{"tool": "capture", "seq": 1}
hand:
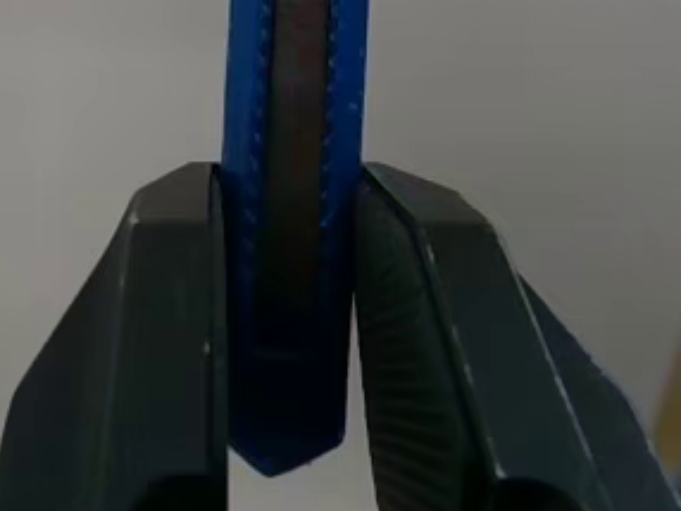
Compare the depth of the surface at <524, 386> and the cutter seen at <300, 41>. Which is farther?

The cutter seen at <300, 41> is farther.

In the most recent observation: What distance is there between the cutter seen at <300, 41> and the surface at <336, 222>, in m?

0.018 meters

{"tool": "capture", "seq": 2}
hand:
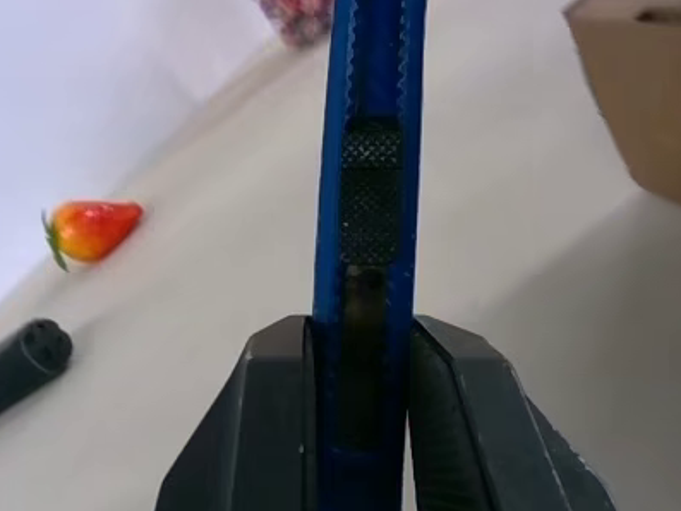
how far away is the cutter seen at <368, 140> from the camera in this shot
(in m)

0.092 meters, roughly.

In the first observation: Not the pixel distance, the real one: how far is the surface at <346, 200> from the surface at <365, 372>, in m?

approx 0.016 meters

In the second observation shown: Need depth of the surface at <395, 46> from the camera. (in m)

The surface at <395, 46> sits about 0.095 meters away.

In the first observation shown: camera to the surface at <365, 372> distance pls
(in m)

About 0.086 meters.

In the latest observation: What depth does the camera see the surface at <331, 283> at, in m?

About 0.089 meters from the camera.

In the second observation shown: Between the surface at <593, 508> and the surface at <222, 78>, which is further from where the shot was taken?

The surface at <222, 78> is farther.

